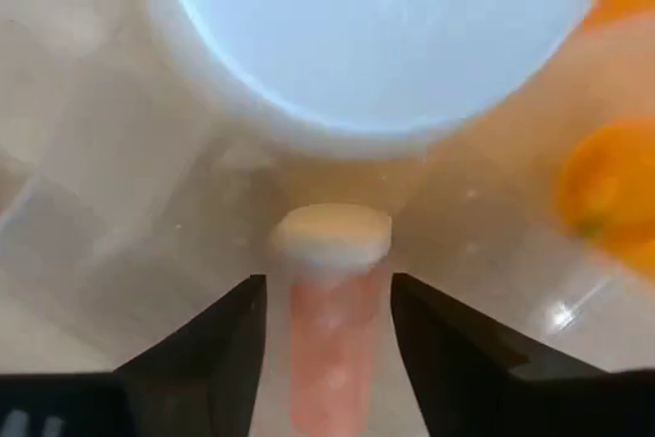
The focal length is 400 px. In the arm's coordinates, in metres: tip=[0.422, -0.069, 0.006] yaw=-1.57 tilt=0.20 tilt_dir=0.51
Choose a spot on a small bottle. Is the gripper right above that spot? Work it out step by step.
Small bottle: pixel (329, 332)
Going straight down, the gripper lands at: (337, 285)
Error right in the picture: about -0.002 m
Error up in the picture: about -0.015 m
Picture right, in the arm's axes = (cos(yaw), sin(yaw)) = (cos(-1.57), sin(-1.57)) = (0.001, -1.000)
Picture up, in the arm's axes = (-sin(yaw), cos(yaw)) = (1.000, 0.001)
Move = error right * picture right + error up * picture up = -0.002 * (0.001, -1.000) + (-0.015) * (1.000, 0.001) = (-0.015, 0.002) m
Goal = tip + move = (0.422, -0.069) + (-0.015, 0.002) = (0.407, -0.067) m
Distance to move = sqrt((-0.015)^2 + 0.002^2) = 0.015 m
Lined up (within 0.02 m)? 0.015 < 0.02, so yes
